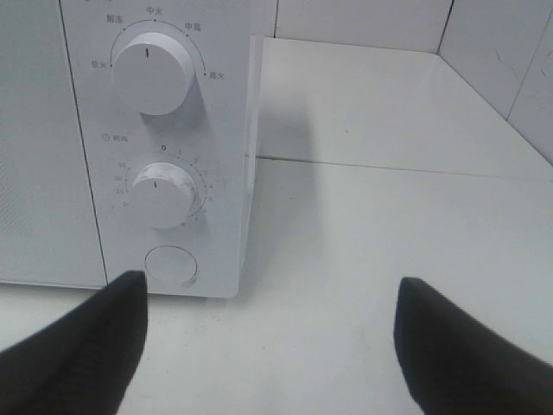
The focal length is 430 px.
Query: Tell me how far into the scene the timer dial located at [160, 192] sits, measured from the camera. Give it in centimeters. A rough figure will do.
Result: approximately 25 cm
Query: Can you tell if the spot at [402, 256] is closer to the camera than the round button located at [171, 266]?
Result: no
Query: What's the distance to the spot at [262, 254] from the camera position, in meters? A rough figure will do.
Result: approximately 0.38 m
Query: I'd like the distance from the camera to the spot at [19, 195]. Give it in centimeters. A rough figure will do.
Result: approximately 27 cm
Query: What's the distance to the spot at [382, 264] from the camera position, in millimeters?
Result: approximately 384 mm
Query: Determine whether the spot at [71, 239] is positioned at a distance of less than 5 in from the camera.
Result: no
